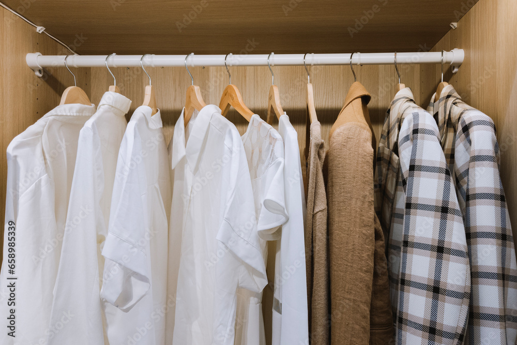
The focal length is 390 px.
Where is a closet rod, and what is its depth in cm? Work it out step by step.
Position in the image: (252, 61)
Edges: (29, 61), (463, 58)
Size in pixels = √((463 - 29)² + (61 - 58)²) = 434 px
True size ≈ 97.6 cm
Distance from the camera = focal length × true size / size in pixels = 390 × 97.6 / 434 = 87.7 cm
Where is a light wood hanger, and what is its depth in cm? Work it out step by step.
Position in the image: (192, 98)
Edges: (186, 126), (192, 53)
Size in pixels = √((192 - 186)² + (126 - 53)²) = 73 px
True size ≈ 16.6 cm
Distance from the camera = focal length × true size / size in pixels = 390 × 16.6 / 73 = 88.7 cm
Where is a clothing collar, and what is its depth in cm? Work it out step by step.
Position in the image: (193, 136)
Edges: (173, 168), (208, 104)
Size in pixels = √((208 - 173)² + (168 - 104)²) = 73 px
True size ≈ 15.2 cm
Distance from the camera = focal length × true size / size in pixels = 390 × 15.2 / 73 = 81.2 cm
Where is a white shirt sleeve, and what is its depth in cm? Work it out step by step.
Position in the image: (127, 229)
Edges: (124, 310), (132, 123)
Size in pixels = √((132 - 124)² + (310 - 123)²) = 187 px
True size ≈ 33.2 cm
Distance from the camera = focal length × true size / size in pixels = 390 × 33.2 / 187 = 69.2 cm
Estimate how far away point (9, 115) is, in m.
0.846
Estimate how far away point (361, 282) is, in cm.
69.7
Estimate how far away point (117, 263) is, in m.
0.673
